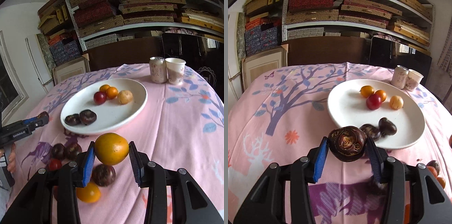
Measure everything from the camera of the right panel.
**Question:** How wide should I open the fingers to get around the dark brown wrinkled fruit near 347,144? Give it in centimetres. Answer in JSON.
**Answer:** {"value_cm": 4.1}

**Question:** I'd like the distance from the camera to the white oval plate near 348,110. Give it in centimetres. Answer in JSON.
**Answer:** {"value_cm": 26.0}

